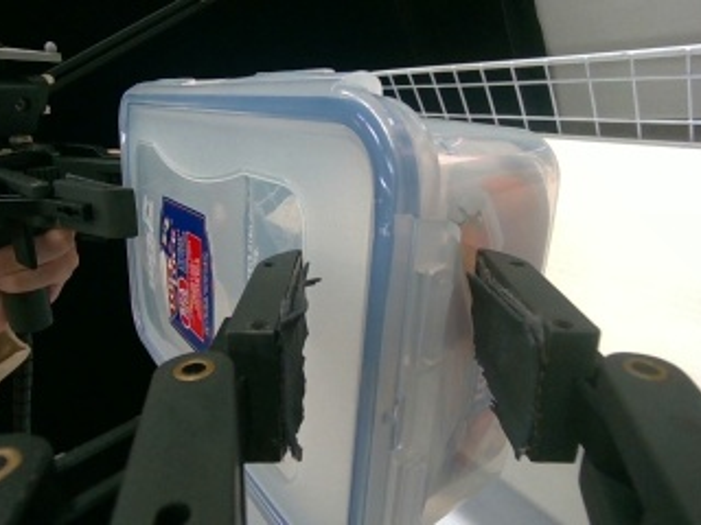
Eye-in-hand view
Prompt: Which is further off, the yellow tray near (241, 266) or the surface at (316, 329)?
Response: There isn't a yellow tray in this view.

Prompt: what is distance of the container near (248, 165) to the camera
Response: Approximately 6.1 in.

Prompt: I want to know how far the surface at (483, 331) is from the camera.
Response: 3.7 in from the camera.

